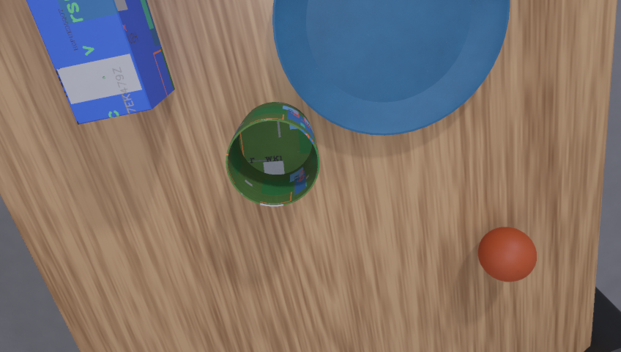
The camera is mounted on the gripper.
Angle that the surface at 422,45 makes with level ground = 0 deg
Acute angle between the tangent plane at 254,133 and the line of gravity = 90 deg
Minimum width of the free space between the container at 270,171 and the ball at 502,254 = 7 inches
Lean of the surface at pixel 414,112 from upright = 68 deg
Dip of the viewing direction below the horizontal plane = 67 deg
